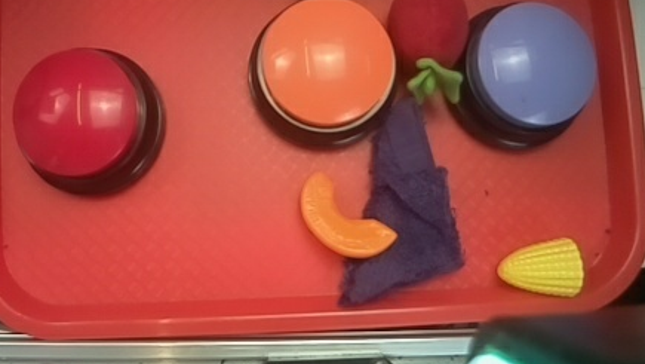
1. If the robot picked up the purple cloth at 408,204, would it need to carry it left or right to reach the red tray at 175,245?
Left
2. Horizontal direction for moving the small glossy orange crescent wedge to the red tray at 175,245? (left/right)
Left
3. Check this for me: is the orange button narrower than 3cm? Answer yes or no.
No
